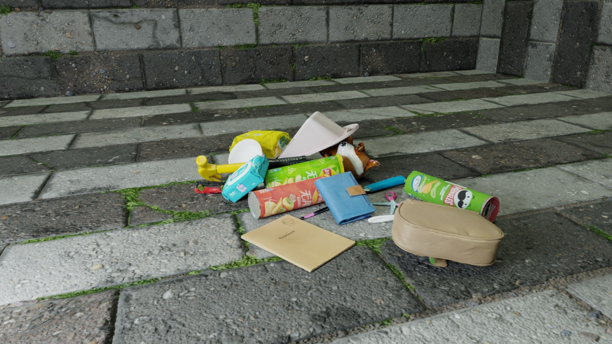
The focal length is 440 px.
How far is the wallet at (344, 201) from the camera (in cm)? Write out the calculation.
Edges: (332, 175), (359, 220)
Real span ≈ 12.6 cm
Apparent span = sqrt((359 - 332)^2 + (220 - 175)^2) = 52 px
Depth = focal length * real span / apparent span = 440 * 12.6 / 52 = 106.6 cm
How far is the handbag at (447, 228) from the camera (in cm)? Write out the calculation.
Edges: (392, 221), (499, 245)
Real span ≈ 21.6 cm
Apparent span = sqrt((499 - 392)^2 + (245 - 221)^2) = 110 px
Depth = focal length * real span / apparent span = 440 * 21.6 / 110 = 86.4 cm
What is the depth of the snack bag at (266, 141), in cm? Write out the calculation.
Edges: (234, 137), (285, 147)
Real span ≈ 17.5 cm
Apparent span = sqrt((285 - 234)^2 + (147 - 137)^2) = 52 px
Depth = focal length * real span / apparent span = 440 * 17.5 / 52 = 148.1 cm
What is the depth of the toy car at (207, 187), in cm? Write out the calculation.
Edges: (194, 185), (223, 186)
Real span ≈ 7.9 cm
Apparent span = sqrt((223 - 194)^2 + (186 - 185)^2) = 29 px
Depth = focal length * real span / apparent span = 440 * 7.9 / 29 = 119.9 cm
